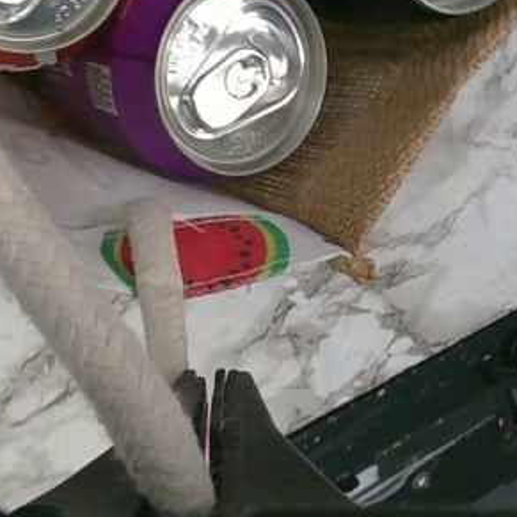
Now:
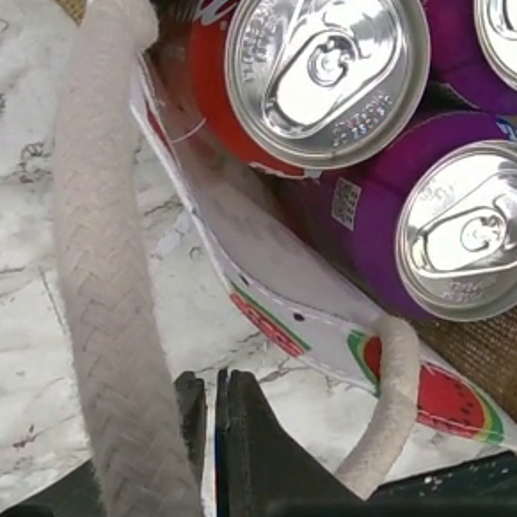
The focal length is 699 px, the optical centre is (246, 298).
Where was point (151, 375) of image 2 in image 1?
moved
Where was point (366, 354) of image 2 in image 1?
moved
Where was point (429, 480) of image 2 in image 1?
hidden
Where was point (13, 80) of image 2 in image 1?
out of view
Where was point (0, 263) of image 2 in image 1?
out of view
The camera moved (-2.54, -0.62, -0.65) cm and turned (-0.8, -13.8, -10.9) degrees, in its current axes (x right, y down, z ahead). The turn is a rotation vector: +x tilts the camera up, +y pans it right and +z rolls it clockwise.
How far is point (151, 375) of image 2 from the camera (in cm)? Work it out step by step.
Match in image 1: it moved, so can't triangulate
Depth ≈ 7.4 cm
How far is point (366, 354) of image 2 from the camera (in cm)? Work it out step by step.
Match in image 1: it moved, so can't triangulate
Depth ≈ 17.6 cm
